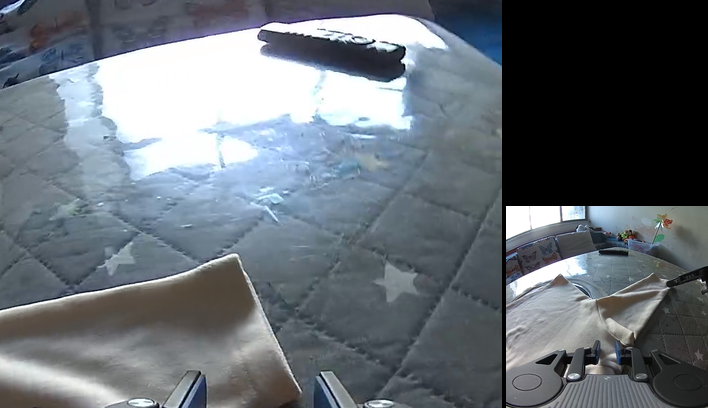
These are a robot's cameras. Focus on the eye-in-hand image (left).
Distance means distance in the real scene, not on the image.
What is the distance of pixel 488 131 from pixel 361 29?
267 millimetres

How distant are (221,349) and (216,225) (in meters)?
0.093

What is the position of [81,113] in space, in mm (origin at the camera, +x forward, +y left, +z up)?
(434, 161, 90)

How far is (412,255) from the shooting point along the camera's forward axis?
22.9 cm

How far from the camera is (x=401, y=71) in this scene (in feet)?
1.388

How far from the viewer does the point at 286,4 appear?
166.9 cm

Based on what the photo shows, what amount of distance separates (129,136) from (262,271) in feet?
0.653

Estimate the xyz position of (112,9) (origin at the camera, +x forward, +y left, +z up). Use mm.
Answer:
(1617, 507, 728)

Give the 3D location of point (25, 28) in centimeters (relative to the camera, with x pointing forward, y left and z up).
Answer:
(157.7, 83.7, 68.3)

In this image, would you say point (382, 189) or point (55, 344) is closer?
point (55, 344)

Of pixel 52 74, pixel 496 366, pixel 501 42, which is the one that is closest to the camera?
pixel 496 366

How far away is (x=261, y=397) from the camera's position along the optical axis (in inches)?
6.67

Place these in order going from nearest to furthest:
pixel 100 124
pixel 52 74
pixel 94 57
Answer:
pixel 100 124, pixel 52 74, pixel 94 57

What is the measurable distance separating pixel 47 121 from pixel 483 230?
1.281 feet

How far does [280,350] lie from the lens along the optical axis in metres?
0.181

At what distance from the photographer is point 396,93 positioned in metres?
0.385

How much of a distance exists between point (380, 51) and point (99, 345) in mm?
365

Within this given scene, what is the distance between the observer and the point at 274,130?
13.81 inches

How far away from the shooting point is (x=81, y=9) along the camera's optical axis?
5.299 ft

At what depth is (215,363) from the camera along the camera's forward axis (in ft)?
0.597

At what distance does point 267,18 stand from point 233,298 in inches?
65.60

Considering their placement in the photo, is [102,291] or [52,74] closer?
[102,291]

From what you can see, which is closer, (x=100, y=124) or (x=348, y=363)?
(x=348, y=363)
